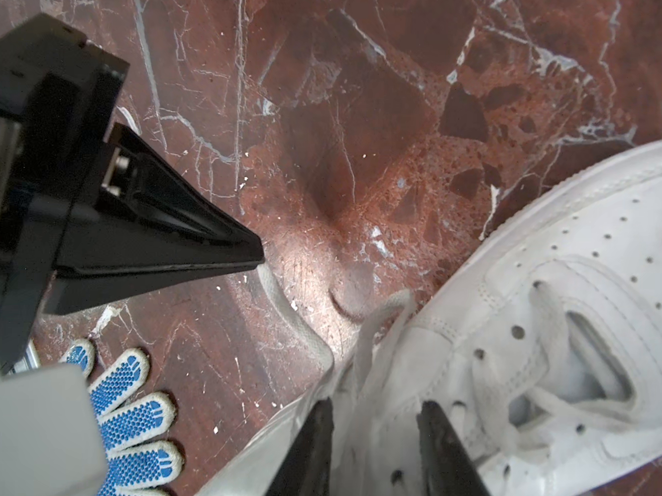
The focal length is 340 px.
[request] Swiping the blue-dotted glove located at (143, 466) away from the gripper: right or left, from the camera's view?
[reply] left
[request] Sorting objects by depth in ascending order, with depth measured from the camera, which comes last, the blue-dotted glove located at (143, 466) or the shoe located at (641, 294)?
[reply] the blue-dotted glove
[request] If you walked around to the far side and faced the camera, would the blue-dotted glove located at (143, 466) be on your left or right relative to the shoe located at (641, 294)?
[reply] right
